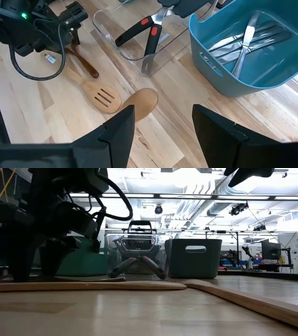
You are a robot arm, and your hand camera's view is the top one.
The approach-axis offset between the TCP and the slotted wooden spatula @ (103, 98) is 233 mm.
